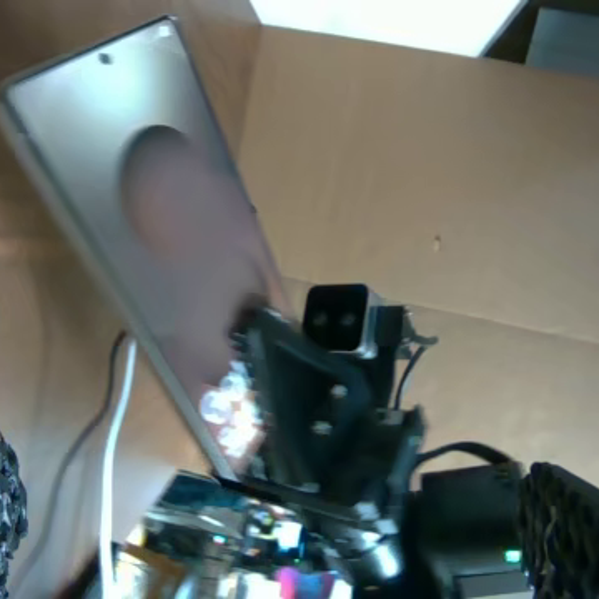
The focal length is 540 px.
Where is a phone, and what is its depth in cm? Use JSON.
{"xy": [105, 117], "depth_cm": 16.7}
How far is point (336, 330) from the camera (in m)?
0.30
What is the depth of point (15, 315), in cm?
38.4
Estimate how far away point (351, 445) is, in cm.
25.0
